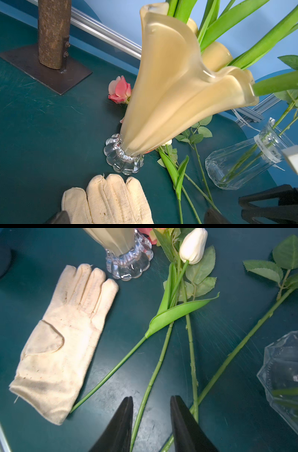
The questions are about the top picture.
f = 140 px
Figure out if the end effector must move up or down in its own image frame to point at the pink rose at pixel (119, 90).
Up
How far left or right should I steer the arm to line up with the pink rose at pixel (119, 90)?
Left 4.5 cm
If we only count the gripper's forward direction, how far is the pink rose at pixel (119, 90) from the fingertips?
28.5 cm
